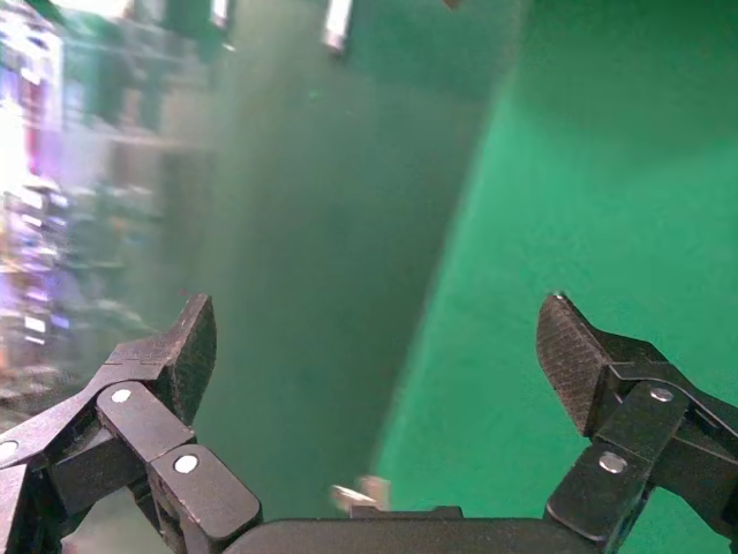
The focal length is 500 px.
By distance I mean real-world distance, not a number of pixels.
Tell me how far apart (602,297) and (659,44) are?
145 mm

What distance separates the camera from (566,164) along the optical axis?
324 millimetres

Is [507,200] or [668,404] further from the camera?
[507,200]

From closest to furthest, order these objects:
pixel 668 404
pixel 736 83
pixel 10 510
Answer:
pixel 10 510, pixel 668 404, pixel 736 83

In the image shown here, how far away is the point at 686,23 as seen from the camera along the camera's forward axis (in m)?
0.272

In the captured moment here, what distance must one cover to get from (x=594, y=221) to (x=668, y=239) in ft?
0.138

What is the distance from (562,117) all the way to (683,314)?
5.43 inches

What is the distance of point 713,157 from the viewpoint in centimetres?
26.9

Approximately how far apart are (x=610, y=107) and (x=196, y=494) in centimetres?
31.1

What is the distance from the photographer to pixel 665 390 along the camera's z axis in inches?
4.29

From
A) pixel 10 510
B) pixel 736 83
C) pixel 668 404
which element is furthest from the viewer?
pixel 736 83

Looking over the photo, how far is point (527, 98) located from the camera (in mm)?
338

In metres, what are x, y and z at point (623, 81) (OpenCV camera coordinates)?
(0.147, -0.113, 0.296)

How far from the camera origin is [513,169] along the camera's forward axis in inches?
13.74

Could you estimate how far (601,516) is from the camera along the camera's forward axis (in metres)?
0.075

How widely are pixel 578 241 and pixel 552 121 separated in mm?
79

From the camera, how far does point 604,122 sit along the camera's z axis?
30.6 centimetres

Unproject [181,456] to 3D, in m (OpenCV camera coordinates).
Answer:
(-0.033, 0.032, 0.086)

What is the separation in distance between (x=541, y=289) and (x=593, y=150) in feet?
0.305

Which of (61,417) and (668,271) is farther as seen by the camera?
(668,271)

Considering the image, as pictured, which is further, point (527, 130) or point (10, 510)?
point (527, 130)

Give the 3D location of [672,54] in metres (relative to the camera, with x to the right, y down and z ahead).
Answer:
(0.164, -0.120, 0.278)

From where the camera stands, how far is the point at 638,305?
301 millimetres
